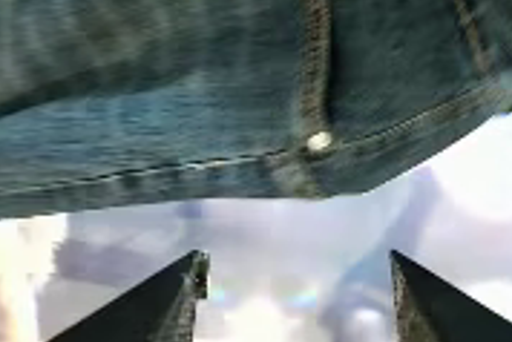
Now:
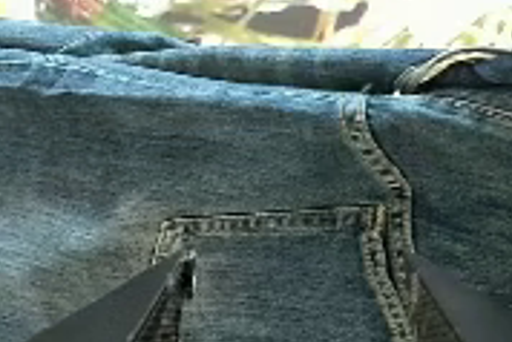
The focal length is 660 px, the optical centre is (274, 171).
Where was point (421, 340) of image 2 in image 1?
on the gripper
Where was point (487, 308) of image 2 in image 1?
on the gripper
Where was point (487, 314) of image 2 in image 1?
on the gripper
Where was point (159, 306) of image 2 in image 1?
on the gripper
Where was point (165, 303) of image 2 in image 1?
on the gripper
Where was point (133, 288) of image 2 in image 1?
on the gripper
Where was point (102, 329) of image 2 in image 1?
on the gripper
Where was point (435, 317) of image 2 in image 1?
on the gripper
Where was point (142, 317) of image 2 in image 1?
on the gripper
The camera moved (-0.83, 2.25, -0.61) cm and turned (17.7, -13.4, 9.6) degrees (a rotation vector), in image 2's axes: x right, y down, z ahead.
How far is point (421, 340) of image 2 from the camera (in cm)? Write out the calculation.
Match in image 1: it moves with the camera, so can't triangulate
Estimated depth ≈ 15.1 cm
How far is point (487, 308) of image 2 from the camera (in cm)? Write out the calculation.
Match in image 1: it moves with the camera, so can't triangulate
Estimated depth ≈ 13.1 cm
